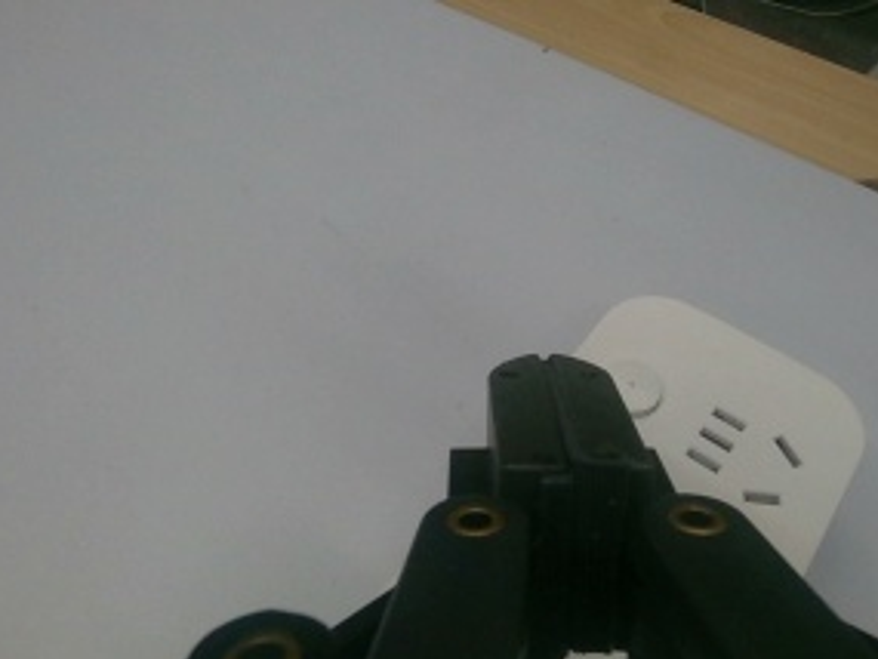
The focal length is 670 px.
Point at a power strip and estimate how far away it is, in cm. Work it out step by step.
Pixel: (750, 423)
Opposite edges: (597, 327), (841, 494)
Size in pixels = sqrt((841 - 597)**2 + (494 - 327)**2) = 296 px
Actual size ~ 6.5 cm
Distance = focal length * actual size / size in pixels = 670 * 6.5 / 296 = 14.7 cm
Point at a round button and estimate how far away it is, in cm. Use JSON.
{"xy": [636, 380], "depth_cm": 15.7}
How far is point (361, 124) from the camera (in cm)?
25.7
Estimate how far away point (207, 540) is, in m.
0.170
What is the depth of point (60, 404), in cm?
19.1
